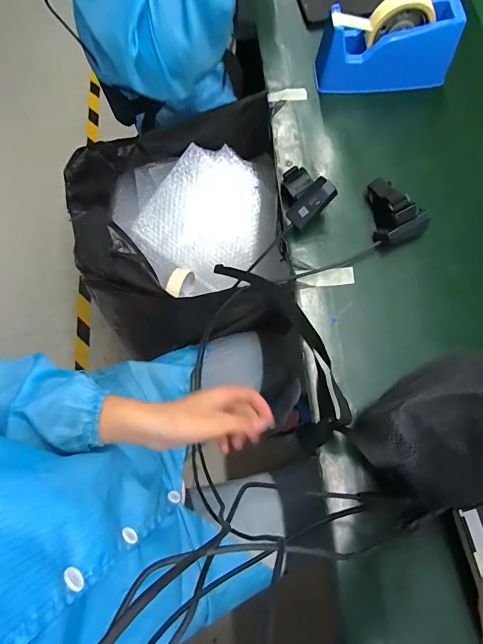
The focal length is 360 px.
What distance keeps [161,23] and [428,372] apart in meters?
0.523

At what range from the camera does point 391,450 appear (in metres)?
0.339

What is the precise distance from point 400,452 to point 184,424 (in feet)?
0.700

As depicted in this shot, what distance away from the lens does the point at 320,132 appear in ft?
1.841

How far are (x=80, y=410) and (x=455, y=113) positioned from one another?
70.3 cm

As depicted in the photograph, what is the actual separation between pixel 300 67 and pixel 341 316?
43.7 centimetres

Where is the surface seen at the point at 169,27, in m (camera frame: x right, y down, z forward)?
(-0.088, -0.363, 0.440)

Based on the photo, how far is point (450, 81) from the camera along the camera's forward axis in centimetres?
58.5

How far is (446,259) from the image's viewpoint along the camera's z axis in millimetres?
510

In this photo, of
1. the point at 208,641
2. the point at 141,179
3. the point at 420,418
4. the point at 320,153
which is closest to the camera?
the point at 420,418

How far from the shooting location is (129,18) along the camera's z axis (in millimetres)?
423

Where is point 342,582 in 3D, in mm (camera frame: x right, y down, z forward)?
(148, 382, 535)

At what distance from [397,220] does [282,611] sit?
96.7 cm

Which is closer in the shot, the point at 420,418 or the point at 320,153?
the point at 420,418

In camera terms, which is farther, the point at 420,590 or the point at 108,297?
the point at 108,297

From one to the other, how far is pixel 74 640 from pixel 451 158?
74.3 centimetres

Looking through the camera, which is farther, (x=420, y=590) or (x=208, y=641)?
(x=208, y=641)

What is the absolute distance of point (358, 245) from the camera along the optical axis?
0.503 metres

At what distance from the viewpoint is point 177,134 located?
2.184 ft

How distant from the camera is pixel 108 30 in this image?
1.491 ft

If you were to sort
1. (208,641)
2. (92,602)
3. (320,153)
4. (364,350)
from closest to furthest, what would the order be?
(92,602) → (364,350) → (320,153) → (208,641)

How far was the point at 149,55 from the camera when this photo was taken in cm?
45.7

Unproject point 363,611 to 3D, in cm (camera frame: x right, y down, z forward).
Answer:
(16.0, 37.9, 47.9)
